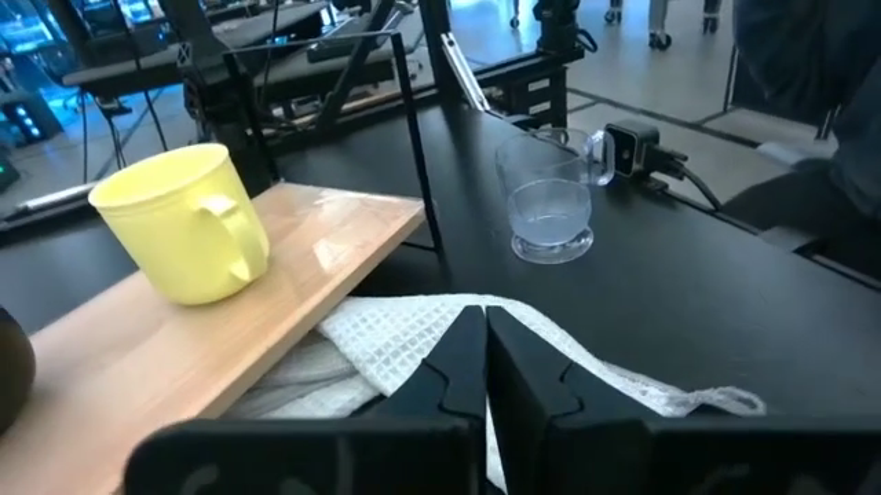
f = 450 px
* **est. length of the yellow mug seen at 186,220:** 4.4 inches
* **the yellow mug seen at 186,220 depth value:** 10.6 inches
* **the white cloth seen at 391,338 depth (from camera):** 11.1 inches
